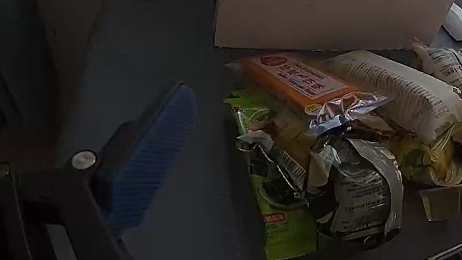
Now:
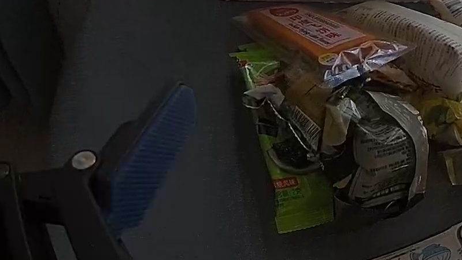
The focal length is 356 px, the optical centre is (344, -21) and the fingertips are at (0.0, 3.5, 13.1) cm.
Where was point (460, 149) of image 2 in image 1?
[436, 189]
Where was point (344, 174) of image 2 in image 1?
[327, 211]
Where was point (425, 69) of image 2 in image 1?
[403, 117]
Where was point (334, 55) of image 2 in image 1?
[318, 106]
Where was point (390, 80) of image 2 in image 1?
[370, 128]
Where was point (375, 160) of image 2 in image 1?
[353, 200]
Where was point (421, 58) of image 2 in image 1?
[399, 107]
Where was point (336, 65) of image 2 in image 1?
[320, 115]
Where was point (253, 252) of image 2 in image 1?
out of view
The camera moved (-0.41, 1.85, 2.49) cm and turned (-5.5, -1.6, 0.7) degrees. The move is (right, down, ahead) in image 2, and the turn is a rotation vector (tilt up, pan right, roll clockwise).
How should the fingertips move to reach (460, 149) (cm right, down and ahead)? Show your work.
Same point in image 1: (436, 189)
Lens distortion: noticeable, but triangulation still works here
Corrected for the turn = (436, 189) rotated by (5.5, 1.6, -0.7) degrees = (444, 146)
Shift in x = 444 − 460 = -16 px
Pixels from centre = 444 − 344 = 100 px
Depth = (focal length × move right − pixels from centre × move ahead) / shift = (356 × (-0.41) − 100 × 2.49) / (-16) = (-145.96 − 249) / (-16) = -394.96 / (-16) = 24.7 cm
Right of the camera ≈ 9.2 cm
Down from the camera ≈ 13.4 cm
Offset = (right, down, depth) − fingertips = (9.2, 13.4, 24.7) − (0.0, 3.5, 13.1) = (9.2, 9.9, 11.6) cm
Between the fingers? no
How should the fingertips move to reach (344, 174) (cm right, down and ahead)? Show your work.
Same point in image 1: (327, 211)
Lens distortion: too large to triangulate
Depth by eye ≈ 17.9 cm
Right of the camera ≈ 0.0 cm
Down from the camera ≈ 10.9 cm
Offset = (right, down, depth) − fingertips = (0.0, 10.9, 17.9) − (0.0, 3.5, 13.1) = (0.0, 7.4, 4.8) cm
Between the fingers? no
